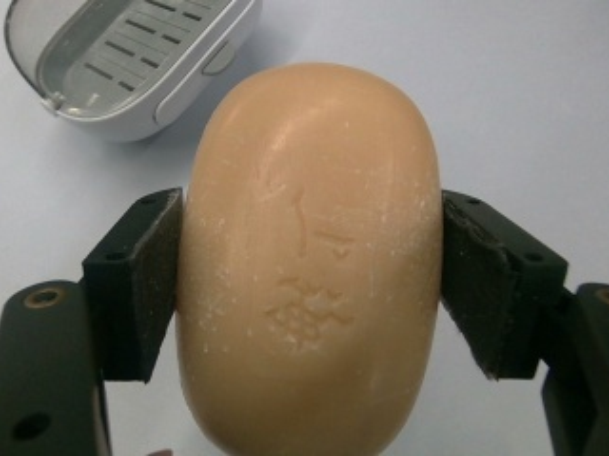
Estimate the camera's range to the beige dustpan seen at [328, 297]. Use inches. No beige dustpan in view, so I can't say.
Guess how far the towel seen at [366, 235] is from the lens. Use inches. I can't find the towel in this picture.
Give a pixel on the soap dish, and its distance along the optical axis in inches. [130, 57], 8.0 in
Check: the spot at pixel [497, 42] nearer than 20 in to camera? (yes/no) Yes
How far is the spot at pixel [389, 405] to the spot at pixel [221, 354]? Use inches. I'd say 1.3 in.
